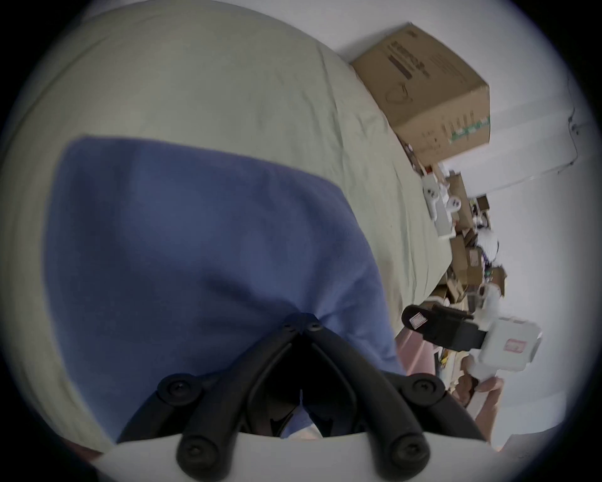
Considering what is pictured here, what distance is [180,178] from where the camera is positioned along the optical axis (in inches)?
3.65

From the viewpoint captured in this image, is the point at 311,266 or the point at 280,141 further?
the point at 280,141

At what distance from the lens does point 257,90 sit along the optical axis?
160mm

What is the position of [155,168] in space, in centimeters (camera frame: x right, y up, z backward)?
(-9.3, 4.7, -8.3)

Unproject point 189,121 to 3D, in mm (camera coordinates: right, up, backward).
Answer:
(-93, 100, -107)

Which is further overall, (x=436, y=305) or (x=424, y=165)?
(x=424, y=165)

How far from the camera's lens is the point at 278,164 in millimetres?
145

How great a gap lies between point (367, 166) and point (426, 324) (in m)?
0.26

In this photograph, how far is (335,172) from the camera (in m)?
0.21

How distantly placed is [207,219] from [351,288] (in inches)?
4.79

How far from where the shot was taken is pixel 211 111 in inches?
4.74

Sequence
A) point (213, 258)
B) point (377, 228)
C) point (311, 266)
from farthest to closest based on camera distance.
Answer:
point (377, 228) → point (311, 266) → point (213, 258)

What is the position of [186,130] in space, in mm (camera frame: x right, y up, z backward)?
(-92, 88, -105)

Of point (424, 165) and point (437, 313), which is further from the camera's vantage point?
point (424, 165)

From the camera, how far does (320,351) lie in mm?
70

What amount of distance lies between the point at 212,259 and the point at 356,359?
92 mm

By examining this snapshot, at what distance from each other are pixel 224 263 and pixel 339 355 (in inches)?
3.17

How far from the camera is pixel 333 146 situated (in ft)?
0.72

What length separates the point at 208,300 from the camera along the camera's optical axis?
0.301 feet

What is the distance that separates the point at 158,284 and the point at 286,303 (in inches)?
3.27

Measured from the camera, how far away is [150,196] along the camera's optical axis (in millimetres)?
79

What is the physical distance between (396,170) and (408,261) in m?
0.23

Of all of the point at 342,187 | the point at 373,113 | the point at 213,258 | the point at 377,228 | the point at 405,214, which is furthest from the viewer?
the point at 373,113
